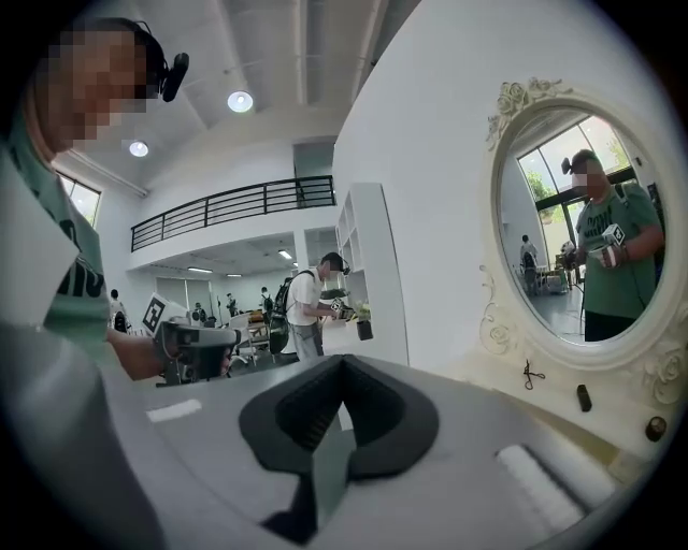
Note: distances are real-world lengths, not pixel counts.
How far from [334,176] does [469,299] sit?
3305 mm

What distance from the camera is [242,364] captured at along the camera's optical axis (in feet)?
7.574

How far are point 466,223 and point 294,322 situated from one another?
1532 mm

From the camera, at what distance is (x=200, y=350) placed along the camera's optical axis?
7.45 inches

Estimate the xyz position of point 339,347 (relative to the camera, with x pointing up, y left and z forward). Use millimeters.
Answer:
(-485, 38, 1048)

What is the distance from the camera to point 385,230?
3.705 ft

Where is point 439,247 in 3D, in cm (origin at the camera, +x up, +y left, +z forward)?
(12.9, -42.9, 67.4)

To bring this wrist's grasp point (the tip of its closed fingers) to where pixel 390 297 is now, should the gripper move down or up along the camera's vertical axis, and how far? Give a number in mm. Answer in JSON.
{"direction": "down", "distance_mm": 94}

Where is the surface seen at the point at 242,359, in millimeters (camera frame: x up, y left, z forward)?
(-1421, 1741, 2325)

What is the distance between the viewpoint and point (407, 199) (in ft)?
2.787

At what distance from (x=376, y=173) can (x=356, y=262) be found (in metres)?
0.762

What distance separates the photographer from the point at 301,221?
324.0cm

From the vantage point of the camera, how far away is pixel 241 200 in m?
3.205

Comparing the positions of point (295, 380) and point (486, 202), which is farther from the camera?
point (486, 202)

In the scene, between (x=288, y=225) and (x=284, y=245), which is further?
(x=284, y=245)

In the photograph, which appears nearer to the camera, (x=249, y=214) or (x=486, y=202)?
(x=486, y=202)

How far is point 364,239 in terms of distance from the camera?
3.613ft

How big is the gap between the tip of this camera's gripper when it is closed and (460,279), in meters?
0.660

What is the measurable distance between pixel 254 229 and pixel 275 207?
2.235 feet

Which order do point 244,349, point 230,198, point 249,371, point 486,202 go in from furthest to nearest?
1. point 230,198
2. point 244,349
3. point 249,371
4. point 486,202

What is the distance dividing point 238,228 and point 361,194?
3.163 m

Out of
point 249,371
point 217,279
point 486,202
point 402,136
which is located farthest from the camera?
point 217,279

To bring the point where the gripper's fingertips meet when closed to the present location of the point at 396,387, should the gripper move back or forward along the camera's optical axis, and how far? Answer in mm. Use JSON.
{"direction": "back", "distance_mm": 40}

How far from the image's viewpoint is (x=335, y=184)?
117.86 inches

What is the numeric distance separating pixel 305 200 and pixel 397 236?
3006 mm

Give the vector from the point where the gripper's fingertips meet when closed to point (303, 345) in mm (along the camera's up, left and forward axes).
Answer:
(-632, 398, 1399)

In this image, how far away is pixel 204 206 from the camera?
10.008 ft
